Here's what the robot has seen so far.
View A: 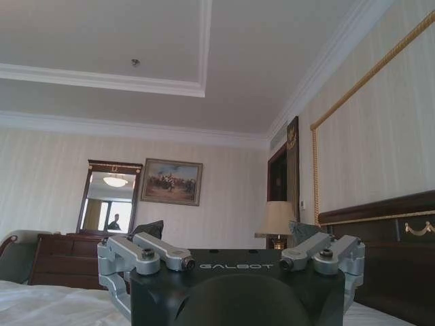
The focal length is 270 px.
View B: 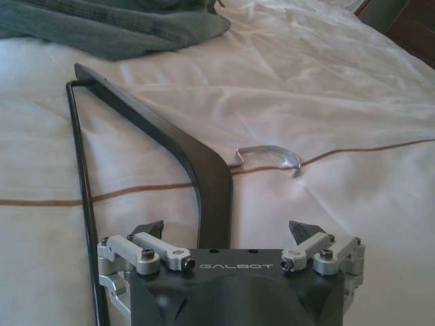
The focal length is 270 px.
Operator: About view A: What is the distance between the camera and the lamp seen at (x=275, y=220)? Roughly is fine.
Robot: Roughly 2.3 meters.
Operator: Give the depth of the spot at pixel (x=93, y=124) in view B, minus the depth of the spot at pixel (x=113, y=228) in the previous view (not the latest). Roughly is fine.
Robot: -3.2 meters.
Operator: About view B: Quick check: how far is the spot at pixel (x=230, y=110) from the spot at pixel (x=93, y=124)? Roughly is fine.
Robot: Roughly 0.2 meters.
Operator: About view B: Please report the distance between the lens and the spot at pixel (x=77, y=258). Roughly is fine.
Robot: Roughly 0.2 meters.
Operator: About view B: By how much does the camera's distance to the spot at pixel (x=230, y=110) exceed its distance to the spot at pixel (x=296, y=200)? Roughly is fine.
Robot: Roughly 0.1 meters.
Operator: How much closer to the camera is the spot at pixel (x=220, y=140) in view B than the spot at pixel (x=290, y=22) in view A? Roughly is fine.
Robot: 1.6 meters.
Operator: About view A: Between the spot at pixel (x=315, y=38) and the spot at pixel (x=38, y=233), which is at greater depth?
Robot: The spot at pixel (x=38, y=233).
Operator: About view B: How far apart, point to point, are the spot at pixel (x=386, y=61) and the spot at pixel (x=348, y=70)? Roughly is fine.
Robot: Roughly 0.4 meters.
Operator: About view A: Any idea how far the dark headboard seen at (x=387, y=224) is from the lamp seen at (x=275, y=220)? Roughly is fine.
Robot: Roughly 1.1 meters.
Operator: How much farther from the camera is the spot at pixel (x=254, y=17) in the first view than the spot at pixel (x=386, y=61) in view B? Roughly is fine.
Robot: 0.8 meters.
